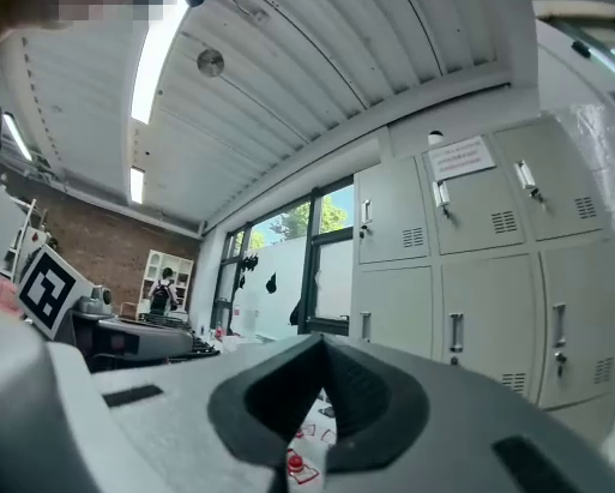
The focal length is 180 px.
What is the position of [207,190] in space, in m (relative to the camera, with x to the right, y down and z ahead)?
(-1.694, -0.950, 2.865)

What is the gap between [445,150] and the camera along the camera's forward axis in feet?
1.707

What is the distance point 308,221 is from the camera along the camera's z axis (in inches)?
80.16

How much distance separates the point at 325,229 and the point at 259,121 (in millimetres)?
1321

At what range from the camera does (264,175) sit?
7.972 ft

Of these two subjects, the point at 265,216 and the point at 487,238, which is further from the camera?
the point at 265,216

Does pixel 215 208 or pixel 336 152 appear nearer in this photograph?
pixel 336 152

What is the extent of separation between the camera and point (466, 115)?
32.80 inches

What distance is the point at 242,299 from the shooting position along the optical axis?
1.626 meters

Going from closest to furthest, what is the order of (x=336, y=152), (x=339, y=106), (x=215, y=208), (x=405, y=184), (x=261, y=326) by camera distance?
(x=405, y=184), (x=339, y=106), (x=336, y=152), (x=261, y=326), (x=215, y=208)

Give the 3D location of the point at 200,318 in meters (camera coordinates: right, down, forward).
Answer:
(-2.106, 1.384, 3.204)

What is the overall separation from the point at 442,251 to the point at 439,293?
0.129 m

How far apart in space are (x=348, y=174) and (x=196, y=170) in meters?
2.169

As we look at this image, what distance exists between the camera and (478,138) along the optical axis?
43.0cm

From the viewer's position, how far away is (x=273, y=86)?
1.278 metres

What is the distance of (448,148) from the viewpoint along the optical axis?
0.511 meters

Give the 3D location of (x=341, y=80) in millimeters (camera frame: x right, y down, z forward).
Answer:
(240, -1360, 1174)

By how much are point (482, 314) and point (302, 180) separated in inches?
78.90

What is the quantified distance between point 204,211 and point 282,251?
2418 millimetres

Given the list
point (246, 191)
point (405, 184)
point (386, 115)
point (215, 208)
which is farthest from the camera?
point (215, 208)

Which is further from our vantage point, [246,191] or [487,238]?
[246,191]

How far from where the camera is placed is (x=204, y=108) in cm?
146.0

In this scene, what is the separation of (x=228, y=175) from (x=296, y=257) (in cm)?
160.7
